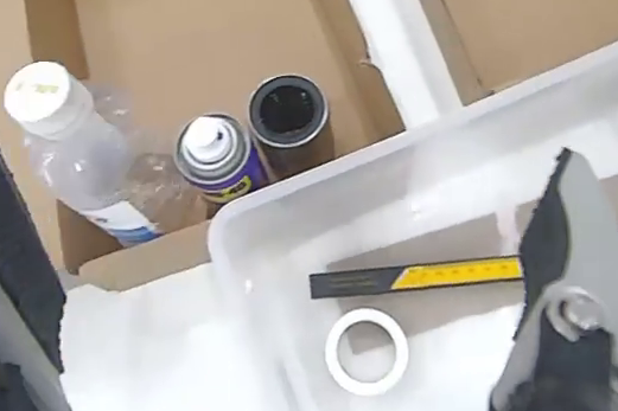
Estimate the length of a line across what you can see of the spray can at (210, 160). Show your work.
Real span ≈ 4.2 cm
Edges: (182, 173), (251, 142)
Span in pixels = √((251 − 182)² + (173 − 142)²) = 76 px
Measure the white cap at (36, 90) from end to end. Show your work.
Real span ≈ 3.3 cm
Edges: (18, 71), (72, 126)
Span in pixels = √((72 − 18)² + (126 − 71)²) = 77 px
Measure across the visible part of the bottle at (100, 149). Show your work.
Real span ≈ 5.4 cm
Edges: (51, 188), (133, 124)
Span in pixels = √((133 − 51)² + (188 − 124)²) = 104 px
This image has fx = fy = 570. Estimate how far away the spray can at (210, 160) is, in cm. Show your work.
Depth = focal length × real span / span in pixels = 570 × 4.2 / 76 = 31.5 cm
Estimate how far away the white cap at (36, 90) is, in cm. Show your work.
Depth = focal length × real span / span in pixels = 570 × 3.3 / 77 = 24.4 cm
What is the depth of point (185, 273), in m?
0.39
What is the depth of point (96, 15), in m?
0.48
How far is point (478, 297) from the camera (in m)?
0.36
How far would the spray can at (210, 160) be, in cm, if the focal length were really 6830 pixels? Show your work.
Depth = focal length × real span / span in pixels = 6830 × 4.2 / 76 = 377.4 cm
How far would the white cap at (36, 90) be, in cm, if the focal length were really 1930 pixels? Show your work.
Depth = focal length × real span / span in pixels = 1930 × 3.3 / 77 = 82.7 cm
